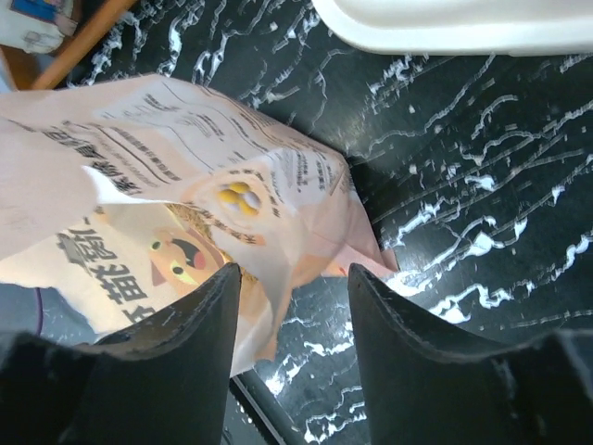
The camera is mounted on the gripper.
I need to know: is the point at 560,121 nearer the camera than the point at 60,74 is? Yes
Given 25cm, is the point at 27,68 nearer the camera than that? No
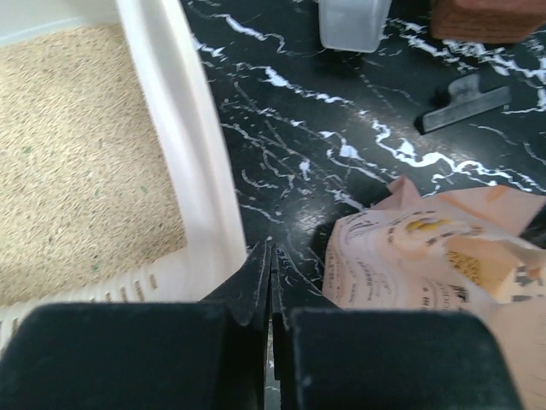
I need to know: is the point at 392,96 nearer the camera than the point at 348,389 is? No
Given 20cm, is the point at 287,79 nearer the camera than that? No
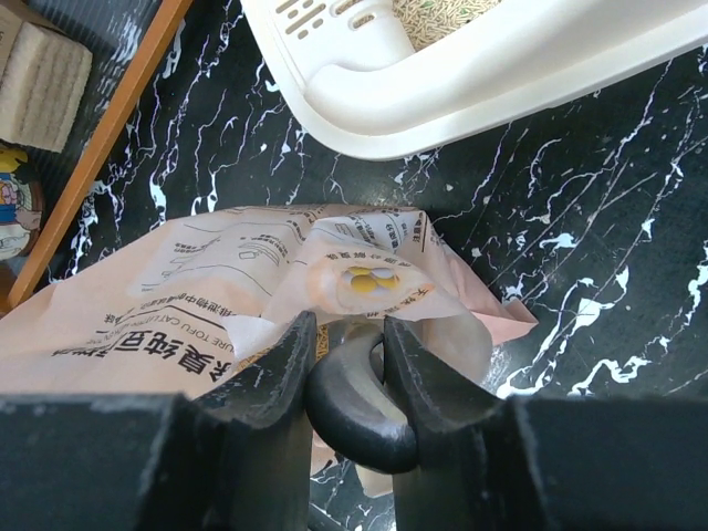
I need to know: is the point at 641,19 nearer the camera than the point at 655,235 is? Yes
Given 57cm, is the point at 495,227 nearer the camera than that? Yes
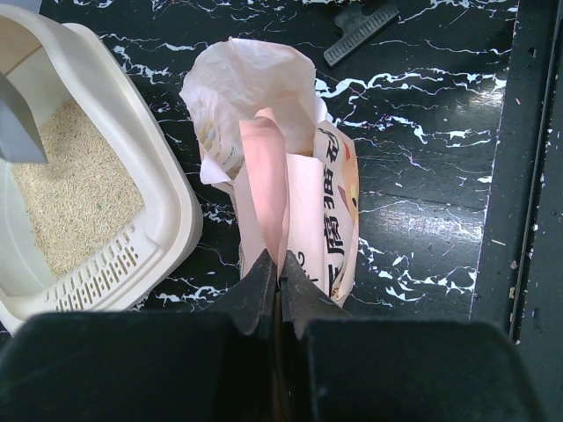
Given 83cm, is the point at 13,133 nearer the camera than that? Yes
